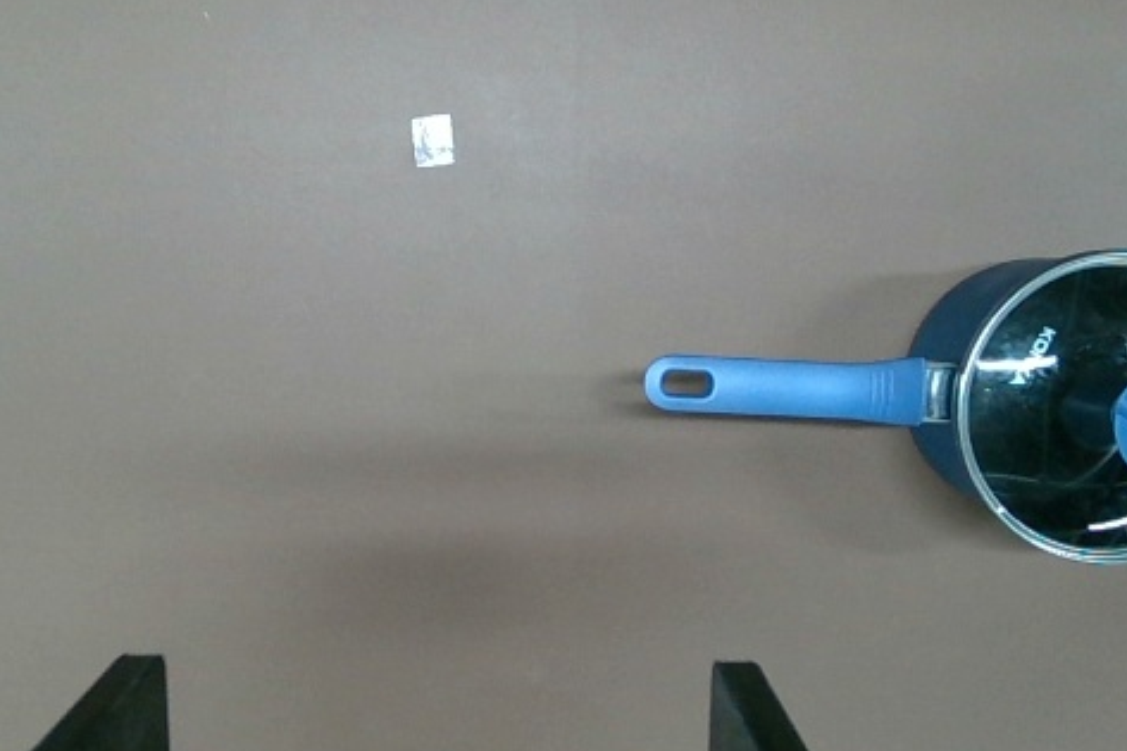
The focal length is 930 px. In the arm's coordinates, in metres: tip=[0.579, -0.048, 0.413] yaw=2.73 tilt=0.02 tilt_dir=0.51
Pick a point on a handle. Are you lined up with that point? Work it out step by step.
Handle: pixel (692, 385)
Spot straight below the gripper: (495, 356)
Error right in the image ≈ 0.111 m
Error up in the image ≈ -0.008 m
Image right, in the arm's axes = (cos(yaw), sin(yaw)) = (cos(2.73), sin(2.73)) = (-0.916, 0.400)
Image up, in the arm's axes = (-sin(yaw), cos(yaw)) = (-0.400, -0.916)
Move = error right · image right + error up · image up = 0.111 · (-0.916, 0.400) + (-0.008) · (-0.400, -0.916) = (-0.098, 0.052) m
Target = tip + move = (0.579, -0.048) + (-0.098, 0.052) = (0.481, 0.004) m
Distance to move = √((-0.098)² + 0.052²) = 0.111 m
Lined up (within 0.02 m)? 0.111 ≥ 0.02, so no
